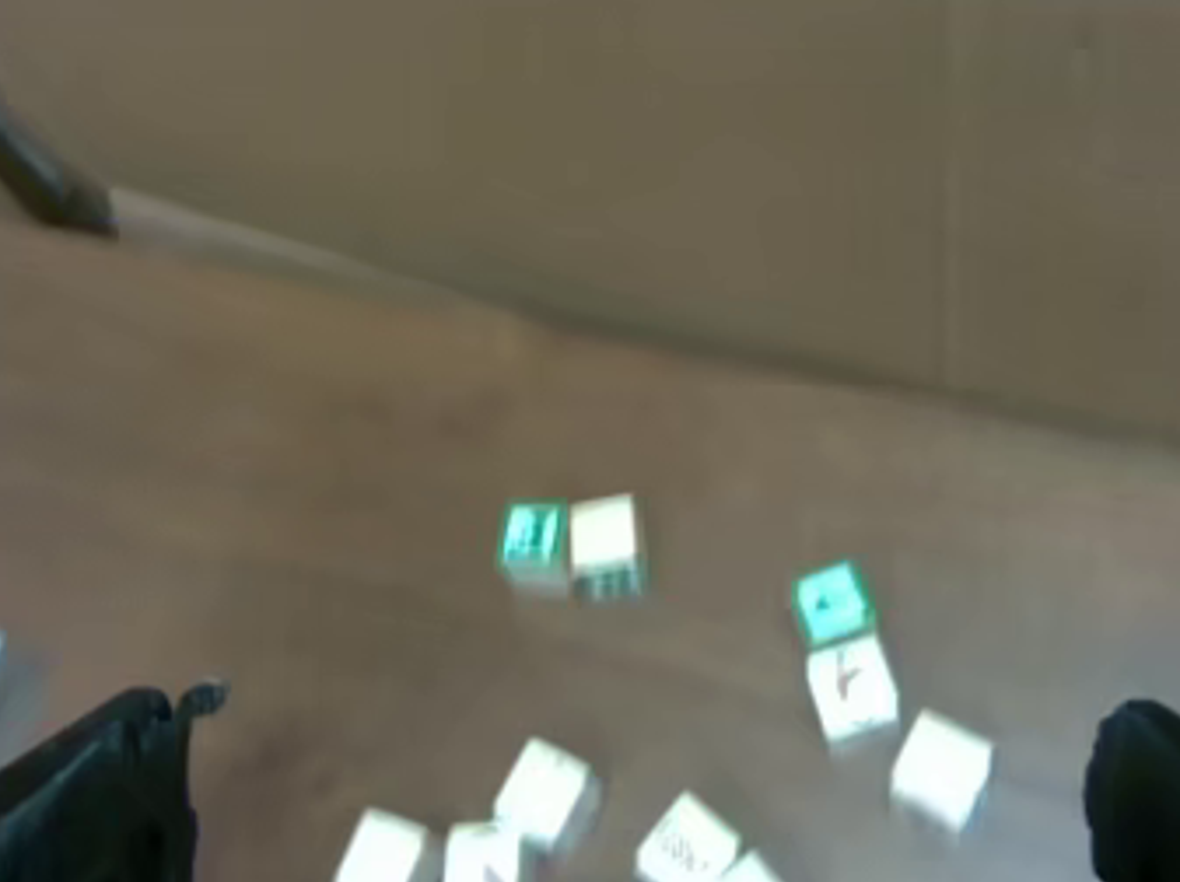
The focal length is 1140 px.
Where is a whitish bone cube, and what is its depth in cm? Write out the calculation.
Pixel: (551, 792)
Edges: (507, 778), (586, 817)
Apparent size = sqrt((586 - 507)^2 + (817 - 778)^2) = 88 px
Actual size ≈ 3.6 cm
Depth = focal length * actual size / apparent size = 1140 * 3.6 / 88 = 46.6 cm
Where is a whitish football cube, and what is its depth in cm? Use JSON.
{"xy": [691, 848], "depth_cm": 43.3}
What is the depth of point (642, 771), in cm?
48.5
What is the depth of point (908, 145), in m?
0.432
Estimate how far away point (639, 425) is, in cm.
58.9
